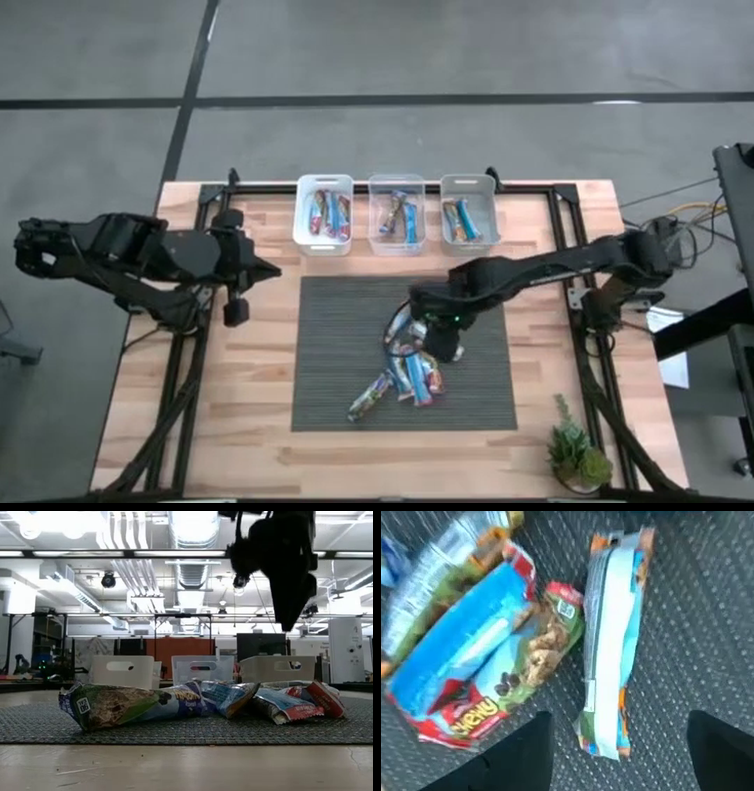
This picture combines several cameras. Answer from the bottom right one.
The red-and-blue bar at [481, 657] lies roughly 11.9 centimeters from the fingertips.
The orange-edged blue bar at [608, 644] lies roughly 7.7 centimeters from the fingertips.
